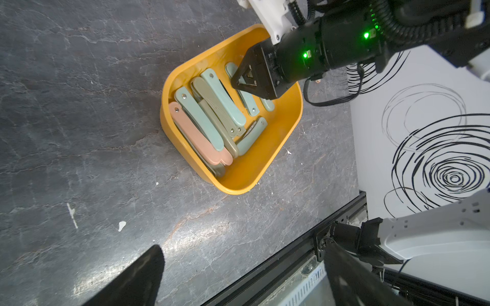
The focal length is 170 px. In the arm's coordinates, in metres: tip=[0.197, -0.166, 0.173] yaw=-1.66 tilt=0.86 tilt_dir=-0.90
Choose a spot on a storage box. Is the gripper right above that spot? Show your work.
Storage box: pixel (280, 137)
Where the gripper would land: (160, 205)
Offset right in the picture ≈ 0.165 m
Offset up in the picture ≈ 0.092 m
Picture right, in the arm's axes = (cos(yaw), sin(yaw)) = (cos(-1.66), sin(-1.66)) = (-0.089, -0.996)
Picture up, in the arm's axes = (-sin(yaw), cos(yaw)) = (0.996, -0.089)
Move = offset right × picture right + offset up × picture up = 0.165 × (-0.089, -0.996) + 0.092 × (0.996, -0.089) = (0.077, -0.173) m
Target = tip + move = (0.197, -0.166) + (0.077, -0.173) = (0.274, -0.339) m
Distance to move = √(0.077² + (-0.173)²) = 0.189 m
Lined up (within 0.02 m)? 0.189 ≥ 0.02, so no
